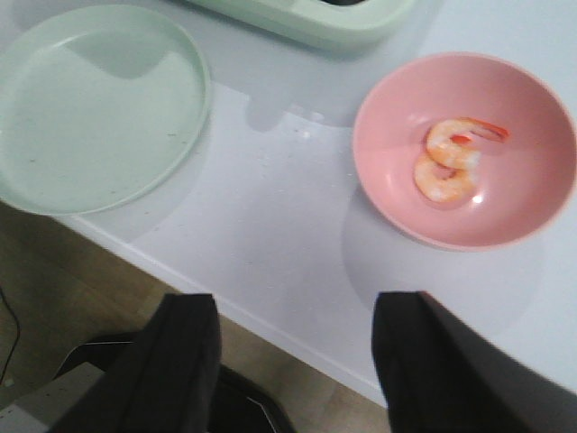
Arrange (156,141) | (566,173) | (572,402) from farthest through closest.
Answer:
(156,141) > (566,173) > (572,402)

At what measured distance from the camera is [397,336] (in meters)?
0.10

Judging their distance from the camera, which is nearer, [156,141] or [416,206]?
[416,206]

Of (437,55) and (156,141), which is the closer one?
(437,55)

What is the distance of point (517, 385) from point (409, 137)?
263 millimetres

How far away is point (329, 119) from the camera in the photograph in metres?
0.35

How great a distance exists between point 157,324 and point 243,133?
26.5 centimetres

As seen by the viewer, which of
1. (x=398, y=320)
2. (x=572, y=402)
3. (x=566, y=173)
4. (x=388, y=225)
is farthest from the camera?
(x=388, y=225)

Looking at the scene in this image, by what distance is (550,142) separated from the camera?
28.5cm

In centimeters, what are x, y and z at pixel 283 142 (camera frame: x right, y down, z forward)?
(-0.2, -4.9, 34.6)

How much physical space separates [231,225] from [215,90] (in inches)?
4.62

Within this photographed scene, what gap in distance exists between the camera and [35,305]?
1.16 meters

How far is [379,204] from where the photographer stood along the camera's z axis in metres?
0.26

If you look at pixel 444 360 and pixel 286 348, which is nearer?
pixel 444 360

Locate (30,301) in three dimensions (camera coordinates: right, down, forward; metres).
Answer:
(-0.662, 0.248, 1.161)

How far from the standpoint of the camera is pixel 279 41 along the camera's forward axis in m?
0.38

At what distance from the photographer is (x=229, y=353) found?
41.49 inches

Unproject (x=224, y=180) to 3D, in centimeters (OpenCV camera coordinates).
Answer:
(-4.6, -1.9, 33.7)

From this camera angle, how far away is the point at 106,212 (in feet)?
1.09

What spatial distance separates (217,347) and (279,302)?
19.8 cm

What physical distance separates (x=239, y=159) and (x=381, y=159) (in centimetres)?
10.8

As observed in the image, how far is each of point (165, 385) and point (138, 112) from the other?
0.31 m

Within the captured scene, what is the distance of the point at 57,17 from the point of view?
14.64 inches
